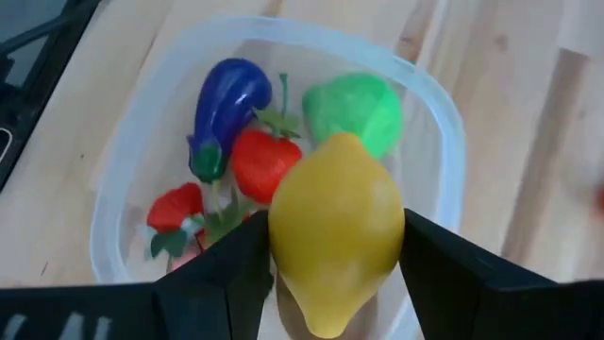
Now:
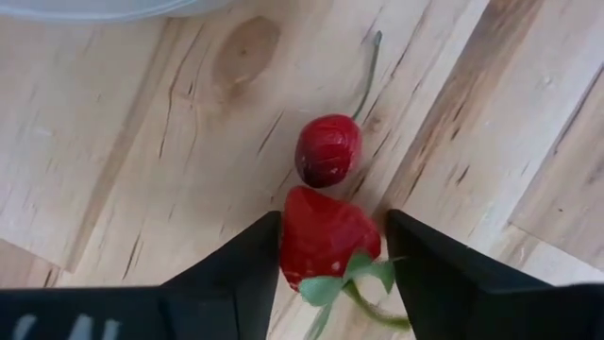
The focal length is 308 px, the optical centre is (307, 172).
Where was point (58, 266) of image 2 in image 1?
out of view
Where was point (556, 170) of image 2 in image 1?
out of view
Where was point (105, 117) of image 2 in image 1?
out of view
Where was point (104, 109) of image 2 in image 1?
out of view
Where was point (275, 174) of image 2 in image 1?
out of view
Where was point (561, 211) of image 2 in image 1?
out of view
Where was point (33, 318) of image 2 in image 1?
on the gripper
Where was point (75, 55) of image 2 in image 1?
out of view
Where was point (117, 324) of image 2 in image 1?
on the gripper
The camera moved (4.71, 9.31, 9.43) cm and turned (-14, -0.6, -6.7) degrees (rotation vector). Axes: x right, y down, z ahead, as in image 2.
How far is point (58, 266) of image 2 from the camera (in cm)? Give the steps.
Match in image 1: out of view, so can't triangulate
Depth by eye ≈ 11.4 cm
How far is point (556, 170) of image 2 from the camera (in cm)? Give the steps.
Match in image 1: out of view, so can't triangulate
Depth by eye ≈ 10.8 cm
